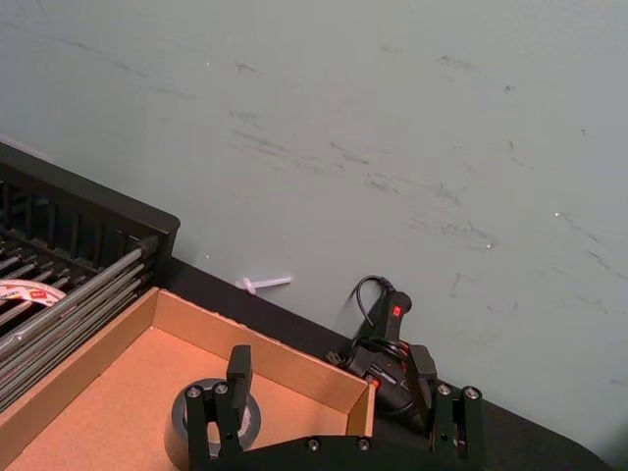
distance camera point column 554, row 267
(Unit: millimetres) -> 356 millimetres
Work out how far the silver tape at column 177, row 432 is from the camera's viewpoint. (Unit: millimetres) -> 238 millimetres
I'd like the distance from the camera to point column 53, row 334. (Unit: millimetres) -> 226 millimetres
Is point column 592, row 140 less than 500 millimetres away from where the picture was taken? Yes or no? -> yes
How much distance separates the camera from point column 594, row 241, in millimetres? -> 340 millimetres
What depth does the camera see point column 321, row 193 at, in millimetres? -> 382 millimetres
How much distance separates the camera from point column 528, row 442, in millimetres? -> 376 millimetres
